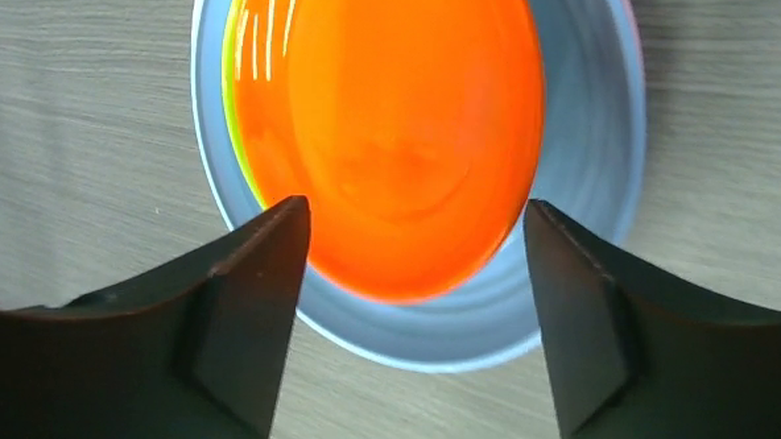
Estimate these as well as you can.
Question: Relative to my gripper, is the light blue plate at (482, 324) on the left or the right? Answer in a sentence.
Answer: The side of the gripper that the light blue plate at (482, 324) is on is the right.

Question: Relative to my gripper, is the orange plate at (383, 70) on the left or the right? Answer in a sentence.
Answer: The side of the gripper that the orange plate at (383, 70) is on is the left.

Question: Would the orange plate at (383, 70) remain out ahead of the end effector after it moves 1.4 inches forward? Answer yes or no.
Answer: Yes.

